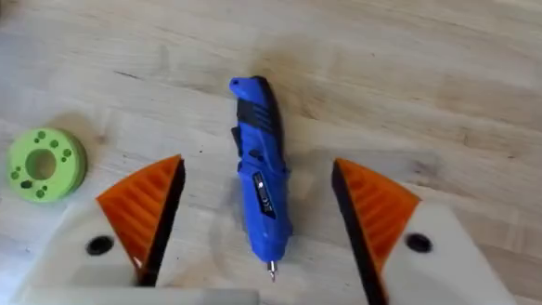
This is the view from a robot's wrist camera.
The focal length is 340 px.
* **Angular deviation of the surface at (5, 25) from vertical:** 90 degrees
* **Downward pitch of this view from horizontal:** 86 degrees
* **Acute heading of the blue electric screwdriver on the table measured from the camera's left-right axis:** 83 degrees
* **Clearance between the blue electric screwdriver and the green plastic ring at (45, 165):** 17.8 cm
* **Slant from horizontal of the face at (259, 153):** 6 degrees
